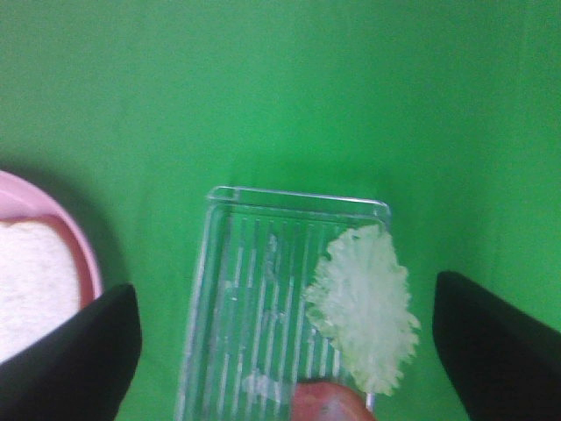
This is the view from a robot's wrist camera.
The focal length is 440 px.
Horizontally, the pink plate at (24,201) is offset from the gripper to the left.
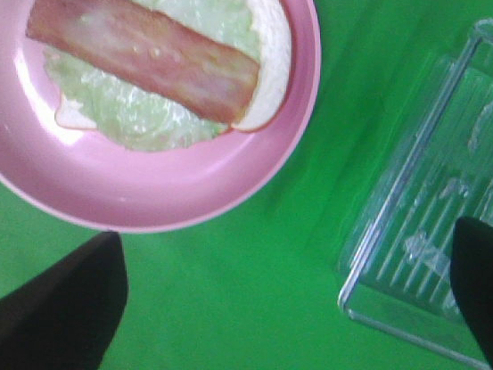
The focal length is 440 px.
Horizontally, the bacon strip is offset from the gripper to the left.
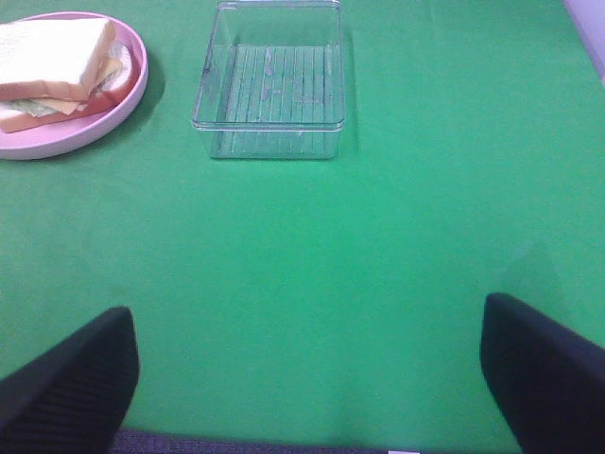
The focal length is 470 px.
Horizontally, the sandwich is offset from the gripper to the left.
